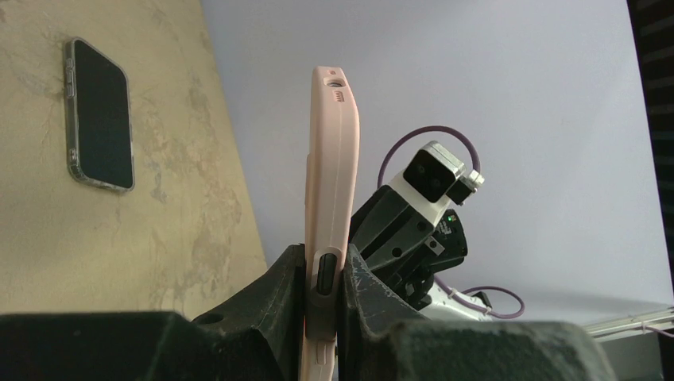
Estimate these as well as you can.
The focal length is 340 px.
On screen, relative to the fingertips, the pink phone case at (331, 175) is higher.
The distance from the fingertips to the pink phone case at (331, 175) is 63mm.
